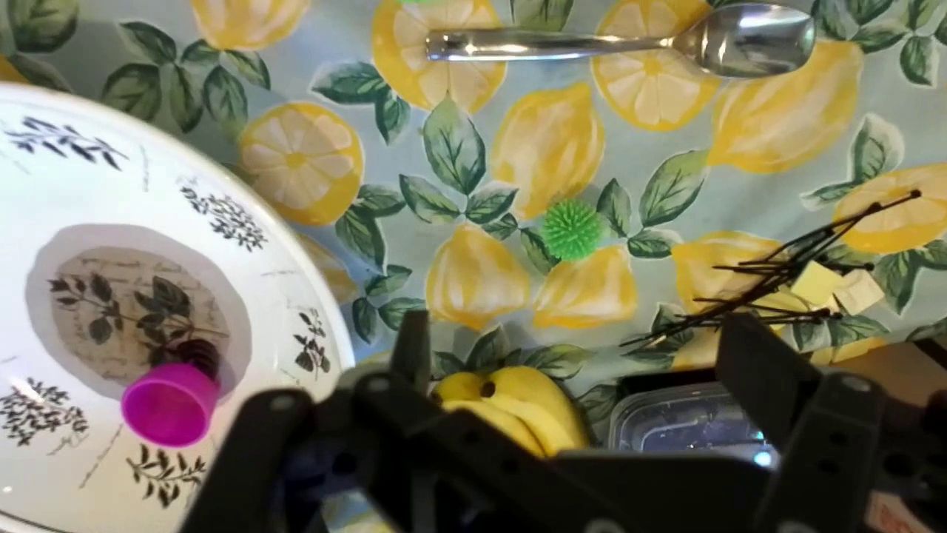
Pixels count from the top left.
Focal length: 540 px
- Hey, how wide's the spiky green ball? Tell me briefly.
- roughly 0.038 m
- Estimate depth: the spiky green ball. Answer in a sentence.
- The camera is 0.352 m from the spiky green ball.
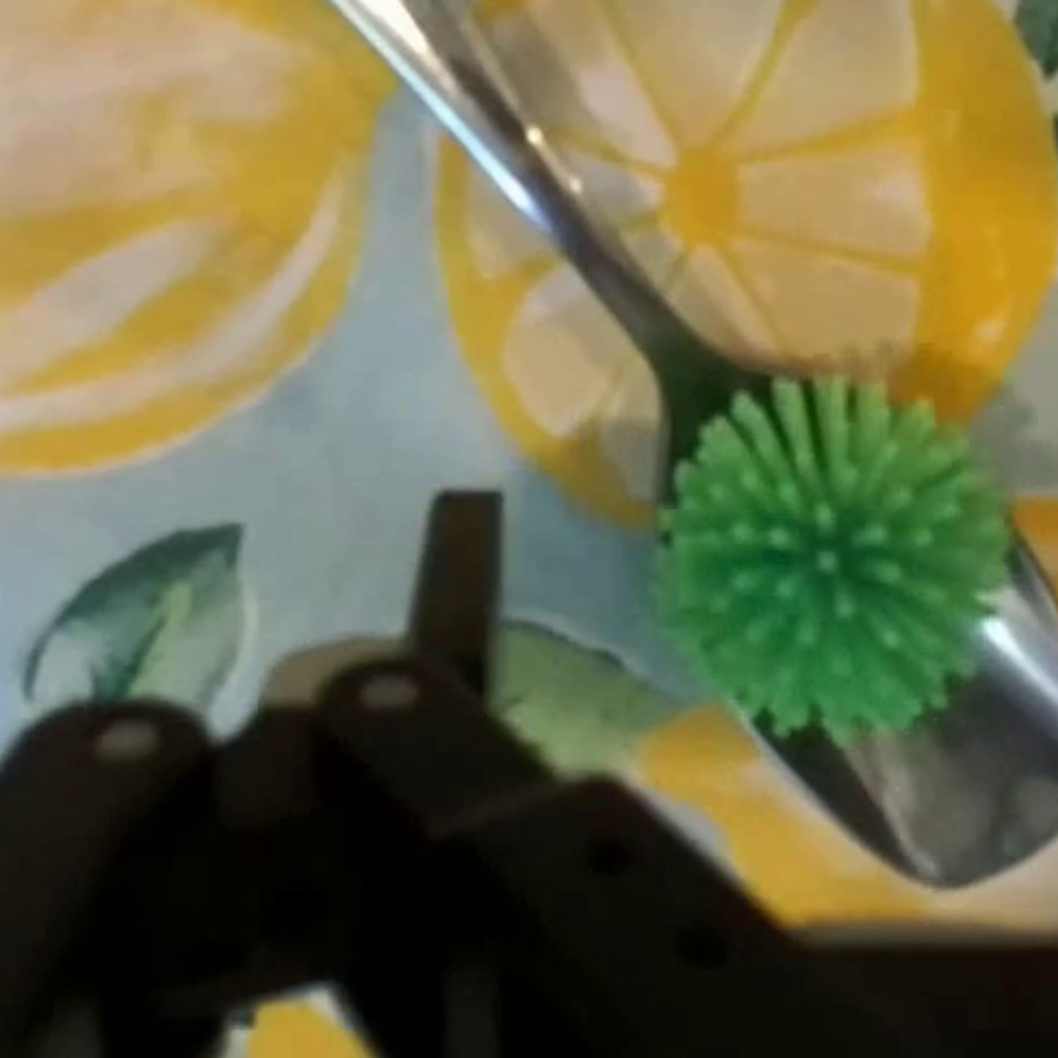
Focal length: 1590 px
- Estimate depth: the spiky green ball. Answer in a sentence.
- The camera is 0.167 m from the spiky green ball.
